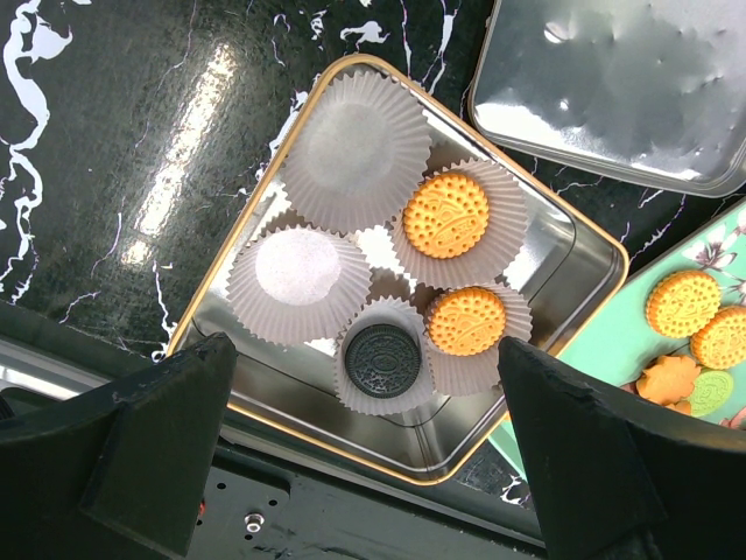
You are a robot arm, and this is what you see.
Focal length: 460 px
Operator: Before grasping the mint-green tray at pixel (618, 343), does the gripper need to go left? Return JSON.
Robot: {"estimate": false}
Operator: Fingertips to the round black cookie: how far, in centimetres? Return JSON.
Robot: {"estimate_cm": 13.2}
